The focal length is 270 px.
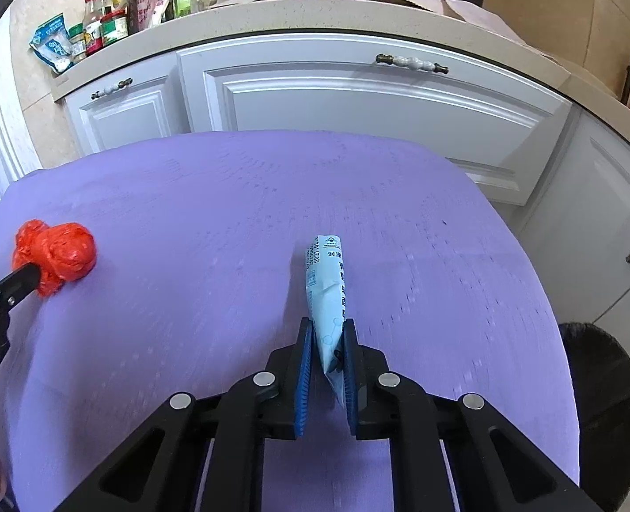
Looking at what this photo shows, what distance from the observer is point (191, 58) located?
334 mm

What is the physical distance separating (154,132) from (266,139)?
408 mm

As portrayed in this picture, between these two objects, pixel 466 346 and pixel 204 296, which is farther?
pixel 204 296

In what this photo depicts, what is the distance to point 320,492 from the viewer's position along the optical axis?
0.260ft

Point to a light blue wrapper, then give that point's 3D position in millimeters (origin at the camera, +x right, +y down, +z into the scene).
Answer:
(325, 285), at (5, 14, 128)

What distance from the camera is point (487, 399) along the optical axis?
0.099m

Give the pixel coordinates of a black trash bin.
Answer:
[601,400]

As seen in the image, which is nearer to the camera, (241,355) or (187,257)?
(241,355)

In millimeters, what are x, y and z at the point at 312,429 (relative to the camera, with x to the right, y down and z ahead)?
(-2, 73, 98)

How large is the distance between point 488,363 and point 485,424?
76 millimetres

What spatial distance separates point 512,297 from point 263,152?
0.236 meters

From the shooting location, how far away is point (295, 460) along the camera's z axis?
0.291ft

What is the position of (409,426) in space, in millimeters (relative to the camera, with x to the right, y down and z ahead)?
(23, 42, 54)

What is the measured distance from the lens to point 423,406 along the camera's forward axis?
0.061 meters

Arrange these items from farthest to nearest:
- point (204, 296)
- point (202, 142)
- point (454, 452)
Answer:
1. point (202, 142)
2. point (204, 296)
3. point (454, 452)

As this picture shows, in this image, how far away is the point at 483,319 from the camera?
128 millimetres

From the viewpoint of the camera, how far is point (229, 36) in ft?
1.107

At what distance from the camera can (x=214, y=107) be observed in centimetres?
41.6

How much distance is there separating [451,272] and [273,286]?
10.5cm
